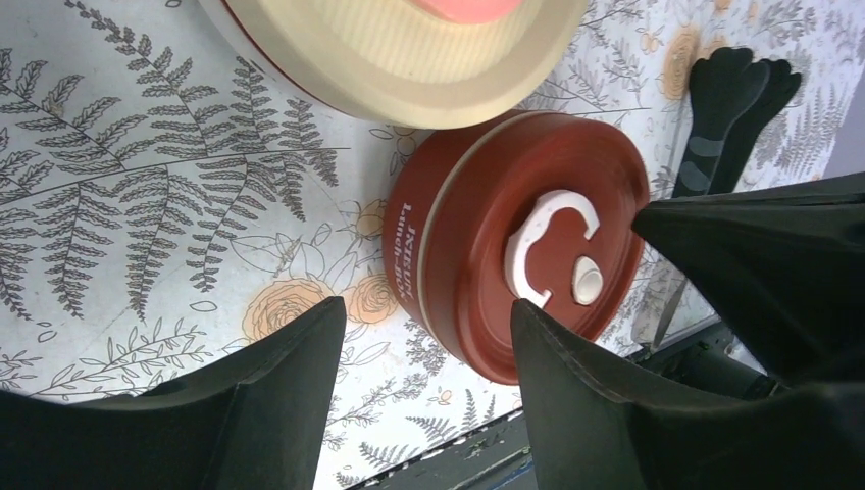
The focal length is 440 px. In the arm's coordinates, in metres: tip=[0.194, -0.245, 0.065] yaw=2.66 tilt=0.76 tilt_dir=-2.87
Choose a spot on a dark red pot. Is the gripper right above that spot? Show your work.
Dark red pot: pixel (520, 246)
Going straight down, the gripper lands at: (352, 250)
Error right in the image: about 0.036 m
Error up in the image: about 0.015 m
Image right, in the arm's axes = (cos(yaw), sin(yaw)) = (cos(2.66), sin(2.66)) = (-0.886, 0.463)
Image up, in the arm's axes = (-sin(yaw), cos(yaw)) = (-0.463, -0.886)
Move = error right * image right + error up * image up = 0.036 * (-0.886, 0.463) + 0.015 * (-0.463, -0.886) = (-0.039, 0.003) m
New position = tip + move = (0.194, -0.245) + (-0.039, 0.003) = (0.155, -0.242) m
Distance to move = sqrt((-0.039)^2 + 0.003^2) = 0.039 m
Lined up (within 0.02 m)? 0.039 >= 0.02, so no
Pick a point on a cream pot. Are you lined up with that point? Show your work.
Cream pot: pixel (398, 52)
Going straight down, the gripper lands at: (352, 250)
Error right in the image: about -0.010 m (measured in the arm's xy plane; from this camera angle, the point appears right of the landing spot)
Error up in the image: about 0.078 m
Image right, in the arm's axes = (cos(yaw), sin(yaw)) = (cos(2.66), sin(2.66)) = (-0.886, 0.463)
Image up, in the arm's axes = (-sin(yaw), cos(yaw)) = (-0.463, -0.886)
Move = error right * image right + error up * image up = -0.010 * (-0.886, 0.463) + 0.078 * (-0.463, -0.886) = (-0.027, -0.074) m
New position = tip + move = (0.194, -0.245) + (-0.027, -0.074) = (0.167, -0.319) m
Distance to move = sqrt((-0.027)^2 + (-0.074)^2) = 0.079 m
Lined up (within 0.02 m)? 0.079 >= 0.02, so no
